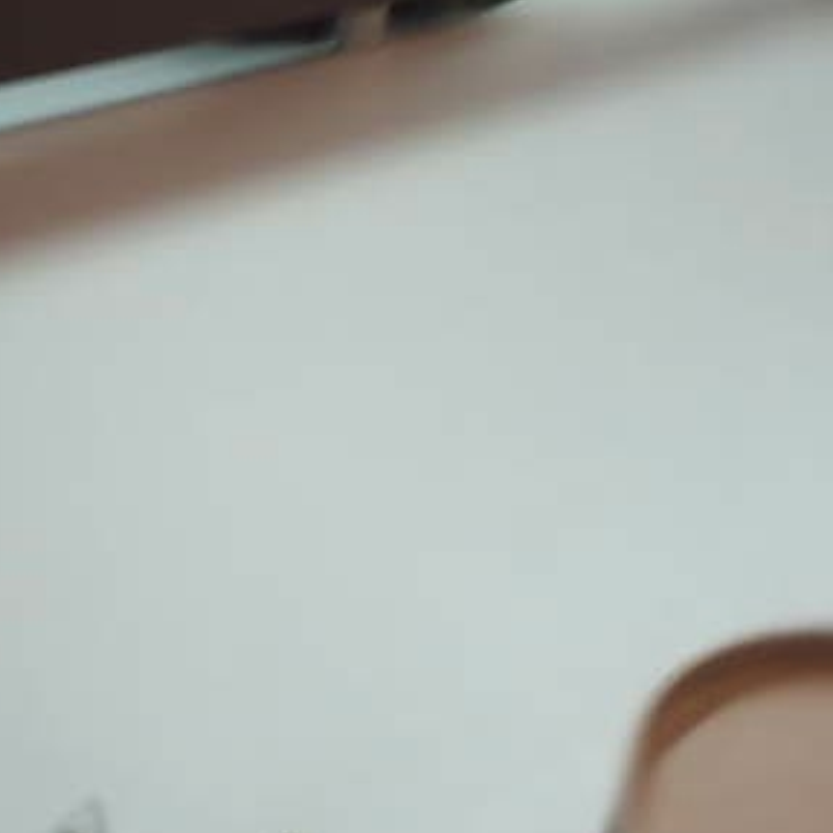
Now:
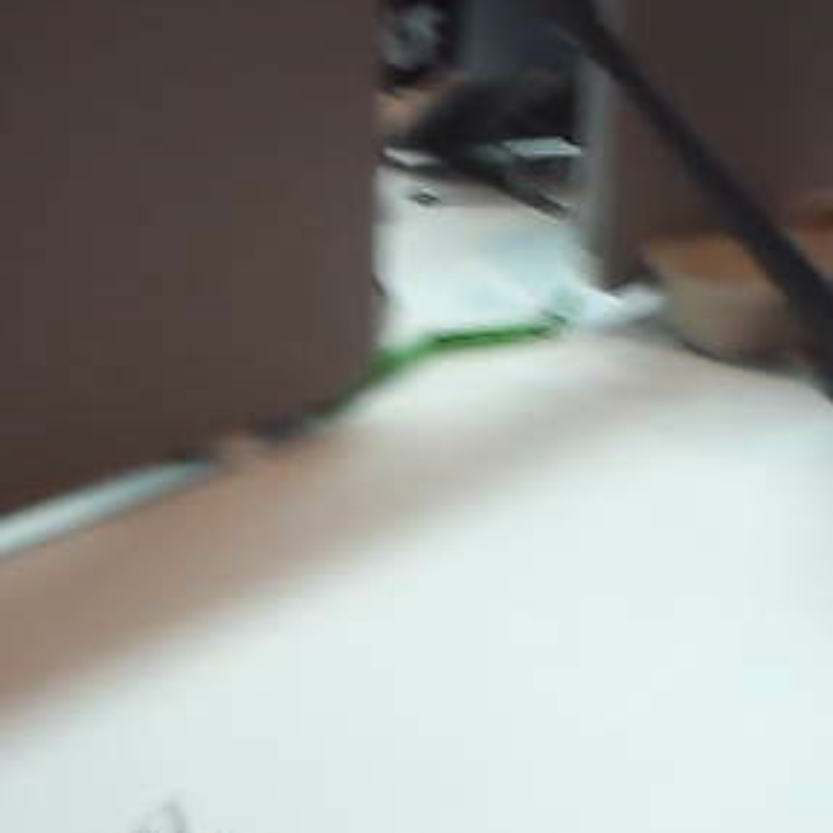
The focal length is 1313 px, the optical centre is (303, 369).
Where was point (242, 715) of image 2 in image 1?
[319, 250]
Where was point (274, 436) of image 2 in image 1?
[407, 23]
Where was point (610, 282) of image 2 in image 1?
out of view
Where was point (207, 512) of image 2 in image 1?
[317, 84]
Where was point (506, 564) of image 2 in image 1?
[648, 139]
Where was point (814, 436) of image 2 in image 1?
out of view
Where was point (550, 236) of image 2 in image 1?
out of view
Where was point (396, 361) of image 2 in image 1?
out of view
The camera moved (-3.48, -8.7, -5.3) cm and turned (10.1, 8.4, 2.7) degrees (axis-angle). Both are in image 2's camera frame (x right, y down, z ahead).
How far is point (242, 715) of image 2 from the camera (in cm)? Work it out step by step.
Match in image 1: (319, 250)
Lens distortion: small
With the camera's turn undone = (319, 250) rotated by (-10.1, -8.4, -2.7) degrees = (125, 486)
Disparity in y = 486 − 715 = -229 px
Pixels from centre = 486 − 369 = 117 px
Depth = (focal length × move down − pixels from centre × move ahead) ÷ disparity = (1313 × (-8.7) − 117 × (-5.3)) ÷ (-229) = (-11423.1 − (-620.1)) ÷ (-229) = -10803 ÷ (-229) = 47.2 cm
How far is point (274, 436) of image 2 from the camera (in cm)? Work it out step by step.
Match in image 1: (407, 23)
Lens distortion: small
With the camera's turn undone = (407, 23) rotated by (-10.1, -8.4, -2.7) degrees = (203, 262)
Disparity in y = 262 − 436 = -174 px
Pixels from centre = 262 − 369 = -107 px
Depth = (focal length × move down − pixels from centre × move ahead) ÷ disparity = (1313 × (-8.7) − (-107) × (-5.3)) ÷ (-174) = (-11423.1 − 567.1) ÷ (-174) = -11990.2 ÷ (-174) = 68.9 cm
